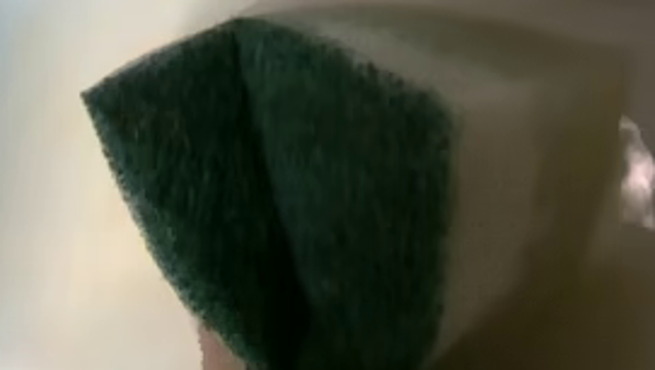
> point (114,194) vs point (216,286), which is further away
Point (114,194)
> please estimate depth for point (95,359)
No need to be exact.
Approx. 124 mm
> So how far away from us is point (175,315) in this picture? No need to be exact.
Approx. 118 mm
> please estimate depth for point (607,51)
No need to be exact.
Approx. 96 mm
> What's the z-distance of point (134,298) from the camera? No need to be exact.
Approx. 121 mm
> What is the distance between the camera and point (49,165)? No need to be exact.
Approx. 124 mm
